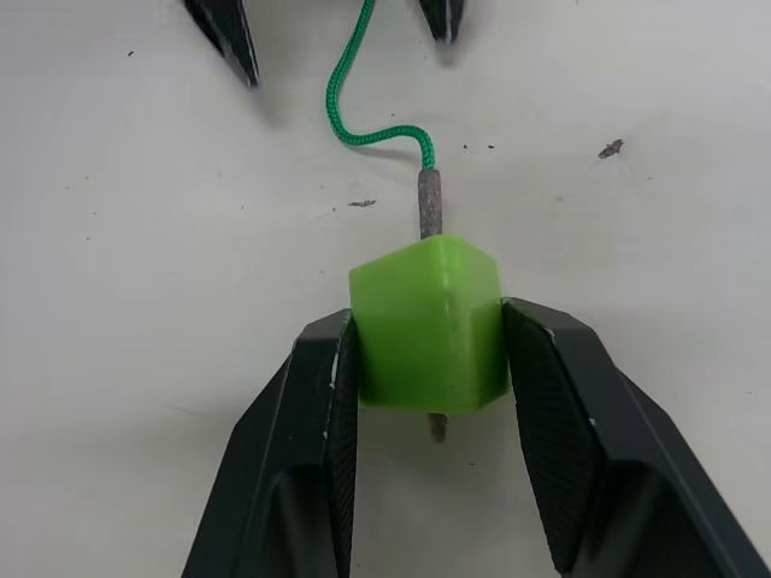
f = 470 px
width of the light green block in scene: 1 inch.
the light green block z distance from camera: 3 inches.
